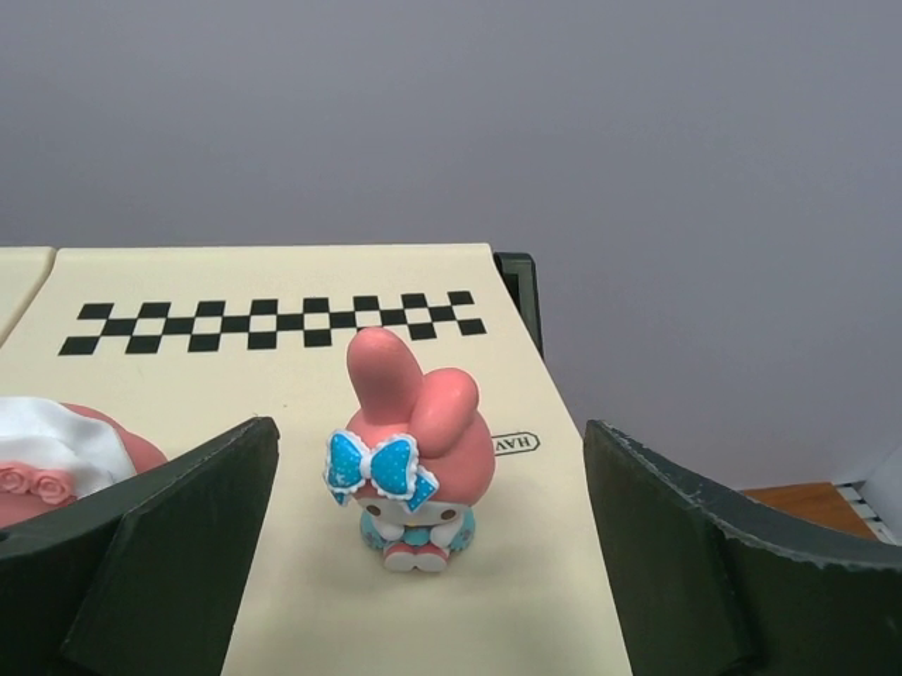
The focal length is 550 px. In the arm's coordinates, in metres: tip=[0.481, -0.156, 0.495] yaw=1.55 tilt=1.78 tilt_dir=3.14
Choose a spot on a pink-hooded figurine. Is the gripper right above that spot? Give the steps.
Pink-hooded figurine: at (412, 457)
Where the gripper would land: (429, 433)
Error right in the image ≈ -0.005 m
Error up in the image ≈ -0.015 m
Image right, in the arm's axes = (cos(yaw), sin(yaw)) = (cos(1.55), sin(1.55)) = (0.021, 1.000)
Image up, in the arm's axes = (-sin(yaw), cos(yaw)) = (-1.000, 0.021)
Move = error right × image right + error up × image up = -0.005 × (0.021, 1.000) + (-0.015) × (-1.000, 0.021) = (0.015, -0.005) m
Goal = tip + move = (0.481, -0.156) + (0.015, -0.005) = (0.496, -0.161) m
Distance to move = √(0.015² + (-0.005)²) = 0.016 m
Lined up (within 0.02 m)? 0.016 < 0.02, so yes
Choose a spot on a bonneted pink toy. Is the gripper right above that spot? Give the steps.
Bonneted pink toy: at (64, 451)
Where the gripper would land: (429, 433)
Error right in the image ≈ -0.083 m
Error up in the image ≈ -0.021 m
Image right, in the arm's axes = (cos(yaw), sin(yaw)) = (cos(1.55), sin(1.55)) = (0.021, 1.000)
Image up, in the arm's axes = (-sin(yaw), cos(yaw)) = (-1.000, 0.021)
Move = error right × image right + error up × image up = -0.083 × (0.021, 1.000) + (-0.021) × (-1.000, 0.021) = (0.019, -0.083) m
Goal = tip + move = (0.481, -0.156) + (0.019, -0.083) = (0.500, -0.239) m
Distance to move = √(0.019² + (-0.083)²) = 0.085 m
Lined up (within 0.02 m)? 0.085 ≥ 0.02, so no
